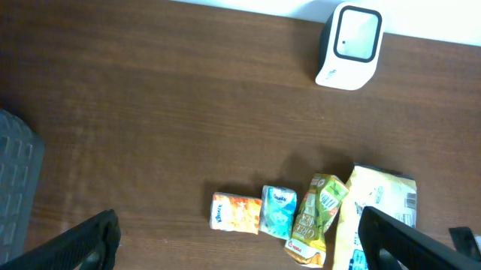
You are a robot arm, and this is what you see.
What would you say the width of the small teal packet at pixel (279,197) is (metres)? 0.050m
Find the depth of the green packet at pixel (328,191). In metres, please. 0.359m
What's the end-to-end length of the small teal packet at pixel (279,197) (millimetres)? 73mm
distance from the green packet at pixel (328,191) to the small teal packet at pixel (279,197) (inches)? 2.8in
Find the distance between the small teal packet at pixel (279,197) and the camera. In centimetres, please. 37.5cm
